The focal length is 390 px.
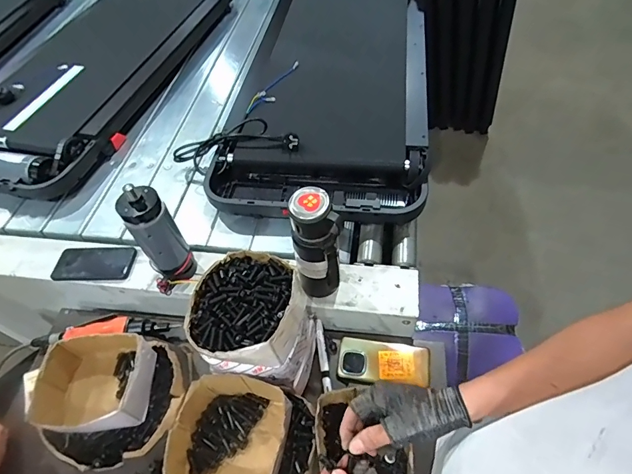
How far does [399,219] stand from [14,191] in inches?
34.19

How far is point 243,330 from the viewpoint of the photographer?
1.711ft

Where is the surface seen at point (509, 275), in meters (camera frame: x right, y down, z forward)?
(0.756, 0.152, 1.538)

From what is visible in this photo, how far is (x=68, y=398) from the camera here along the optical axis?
656mm

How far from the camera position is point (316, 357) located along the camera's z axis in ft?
2.40

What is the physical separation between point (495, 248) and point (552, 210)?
13.63 inches

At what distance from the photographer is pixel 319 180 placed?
898 mm

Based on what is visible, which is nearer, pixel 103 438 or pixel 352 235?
pixel 103 438

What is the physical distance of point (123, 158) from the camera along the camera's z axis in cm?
101.0

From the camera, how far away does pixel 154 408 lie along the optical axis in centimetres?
65.8

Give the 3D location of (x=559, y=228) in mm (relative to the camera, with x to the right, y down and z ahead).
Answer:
(1006, -37, 1632)

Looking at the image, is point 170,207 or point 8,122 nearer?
point 170,207

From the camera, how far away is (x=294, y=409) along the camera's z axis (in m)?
0.62

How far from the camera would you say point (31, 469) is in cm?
68.6

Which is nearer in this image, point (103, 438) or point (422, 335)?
point (103, 438)

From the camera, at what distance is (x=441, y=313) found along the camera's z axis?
1152mm

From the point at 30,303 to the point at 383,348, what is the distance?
2.770 ft

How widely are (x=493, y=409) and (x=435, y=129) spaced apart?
185.8 cm

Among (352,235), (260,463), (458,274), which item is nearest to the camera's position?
(260,463)

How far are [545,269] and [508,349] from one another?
0.61 metres

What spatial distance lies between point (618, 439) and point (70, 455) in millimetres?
715

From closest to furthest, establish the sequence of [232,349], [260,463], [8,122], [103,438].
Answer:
[232,349]
[260,463]
[103,438]
[8,122]

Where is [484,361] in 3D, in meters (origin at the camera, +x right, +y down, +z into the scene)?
(0.451, 0.333, 1.057)
